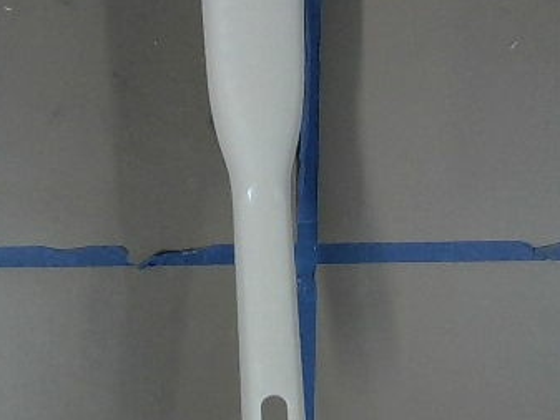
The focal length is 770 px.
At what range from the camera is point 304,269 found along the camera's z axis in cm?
36.4

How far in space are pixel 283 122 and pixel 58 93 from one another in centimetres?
11.0

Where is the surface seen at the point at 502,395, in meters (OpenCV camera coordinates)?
(0.109, 0.092, 0.386)

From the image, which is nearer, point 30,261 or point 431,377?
point 30,261

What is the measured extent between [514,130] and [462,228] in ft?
0.167

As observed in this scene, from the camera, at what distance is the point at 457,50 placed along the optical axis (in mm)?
353

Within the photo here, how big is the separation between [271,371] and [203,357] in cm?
8.5

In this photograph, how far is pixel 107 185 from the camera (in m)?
0.347

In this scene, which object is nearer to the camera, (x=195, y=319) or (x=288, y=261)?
(x=288, y=261)

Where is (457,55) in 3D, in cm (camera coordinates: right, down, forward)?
(8.0, -7.0, 35.4)

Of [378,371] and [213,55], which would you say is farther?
[378,371]

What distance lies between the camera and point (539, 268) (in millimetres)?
376

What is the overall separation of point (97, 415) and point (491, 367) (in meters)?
0.193

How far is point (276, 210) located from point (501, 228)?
5.03 inches

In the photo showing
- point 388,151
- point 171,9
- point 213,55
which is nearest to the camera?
point 213,55

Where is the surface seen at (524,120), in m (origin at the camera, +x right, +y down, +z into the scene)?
(0.112, -0.041, 0.362)

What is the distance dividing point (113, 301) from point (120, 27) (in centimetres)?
12.6

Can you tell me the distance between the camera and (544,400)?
389 mm

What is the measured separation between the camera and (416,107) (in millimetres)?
356

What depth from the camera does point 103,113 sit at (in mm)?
341

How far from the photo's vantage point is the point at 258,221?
0.297 metres

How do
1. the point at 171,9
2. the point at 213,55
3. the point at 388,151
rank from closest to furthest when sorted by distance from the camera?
1. the point at 213,55
2. the point at 171,9
3. the point at 388,151

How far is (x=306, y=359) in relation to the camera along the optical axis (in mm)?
372
